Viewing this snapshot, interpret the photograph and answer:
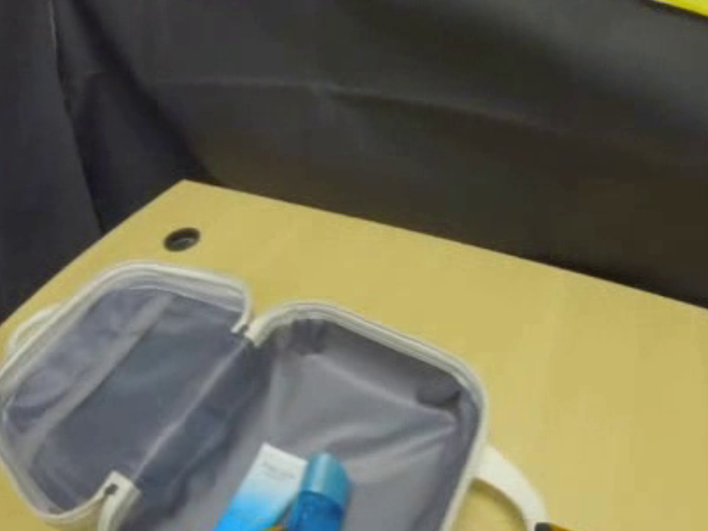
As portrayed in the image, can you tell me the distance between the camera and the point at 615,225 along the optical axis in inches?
25.05

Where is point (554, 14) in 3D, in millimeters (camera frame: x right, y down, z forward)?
(199, -303, 525)

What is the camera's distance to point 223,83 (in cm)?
69.0

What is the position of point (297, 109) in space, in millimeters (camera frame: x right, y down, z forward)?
(-74, -227, 709)

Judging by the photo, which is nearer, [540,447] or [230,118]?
[540,447]

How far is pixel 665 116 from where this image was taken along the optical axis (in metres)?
0.534

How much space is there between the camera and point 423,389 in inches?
16.89

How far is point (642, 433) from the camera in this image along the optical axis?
0.439m

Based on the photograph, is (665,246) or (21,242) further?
(21,242)

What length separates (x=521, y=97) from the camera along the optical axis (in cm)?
59.8

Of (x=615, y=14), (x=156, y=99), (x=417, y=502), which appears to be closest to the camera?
(x=417, y=502)

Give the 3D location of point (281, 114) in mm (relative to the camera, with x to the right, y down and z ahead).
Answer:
(-94, -222, 717)

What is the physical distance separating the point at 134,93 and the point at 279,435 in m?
0.547

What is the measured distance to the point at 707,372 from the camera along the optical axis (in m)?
0.494

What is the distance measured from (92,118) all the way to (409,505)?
0.682m

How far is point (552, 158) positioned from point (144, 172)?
546mm

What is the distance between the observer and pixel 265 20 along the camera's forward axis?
25.21 inches

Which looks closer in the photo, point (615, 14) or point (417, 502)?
point (417, 502)

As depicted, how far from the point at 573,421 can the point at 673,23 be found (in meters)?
0.454

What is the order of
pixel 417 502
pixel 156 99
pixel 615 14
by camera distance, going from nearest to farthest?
pixel 417 502
pixel 615 14
pixel 156 99

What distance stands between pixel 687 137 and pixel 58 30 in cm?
77.2

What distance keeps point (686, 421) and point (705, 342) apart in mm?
134

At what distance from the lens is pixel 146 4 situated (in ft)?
2.019
